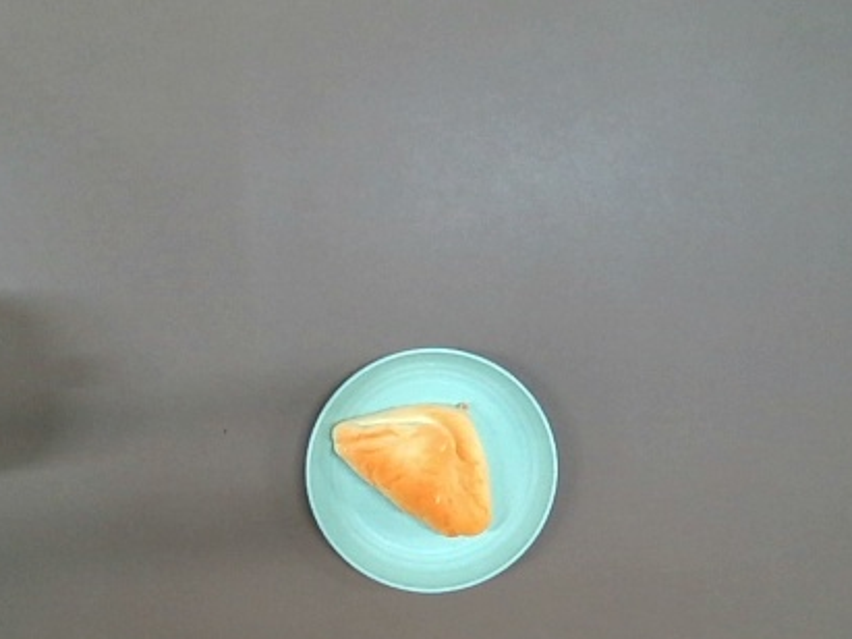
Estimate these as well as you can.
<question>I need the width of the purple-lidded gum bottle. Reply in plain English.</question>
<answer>I can't find the purple-lidded gum bottle in this picture.</answer>
<question>Give the pixel coordinates of a plated pastry.</question>
<answer>[419, 469]</answer>
